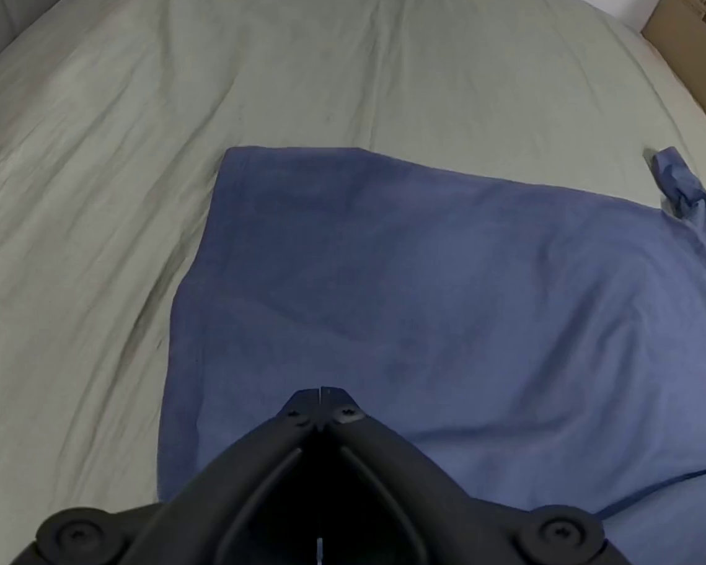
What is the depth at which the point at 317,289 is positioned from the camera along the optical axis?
7.70 inches

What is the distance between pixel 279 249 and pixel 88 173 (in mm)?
161

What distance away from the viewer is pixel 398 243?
0.711 ft

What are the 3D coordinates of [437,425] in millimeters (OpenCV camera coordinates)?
(46, 76, 176)

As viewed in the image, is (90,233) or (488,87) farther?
(488,87)

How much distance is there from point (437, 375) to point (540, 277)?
10.5 cm

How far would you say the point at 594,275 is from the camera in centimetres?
23.4

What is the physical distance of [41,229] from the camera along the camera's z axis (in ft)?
0.585

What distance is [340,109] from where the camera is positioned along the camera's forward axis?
258 mm

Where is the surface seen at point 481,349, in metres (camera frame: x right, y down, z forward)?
(0.076, 0.040, 0.198)

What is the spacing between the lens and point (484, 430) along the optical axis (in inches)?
7.05

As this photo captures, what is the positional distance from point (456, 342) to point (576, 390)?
0.094 m

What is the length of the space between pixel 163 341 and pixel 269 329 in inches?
2.30

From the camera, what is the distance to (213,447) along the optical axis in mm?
152

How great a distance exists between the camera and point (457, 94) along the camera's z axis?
0.291m

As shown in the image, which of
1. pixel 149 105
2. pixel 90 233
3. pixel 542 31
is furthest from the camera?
pixel 542 31

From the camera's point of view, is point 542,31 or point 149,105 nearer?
point 149,105

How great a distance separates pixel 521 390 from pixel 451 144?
188 millimetres

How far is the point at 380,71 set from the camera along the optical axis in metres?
0.288

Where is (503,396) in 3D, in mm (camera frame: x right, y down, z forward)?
(87, 67, 189)

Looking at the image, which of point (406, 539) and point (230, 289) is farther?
point (230, 289)

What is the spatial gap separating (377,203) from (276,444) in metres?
0.176

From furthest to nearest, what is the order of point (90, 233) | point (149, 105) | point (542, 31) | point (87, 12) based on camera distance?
point (542, 31), point (87, 12), point (149, 105), point (90, 233)
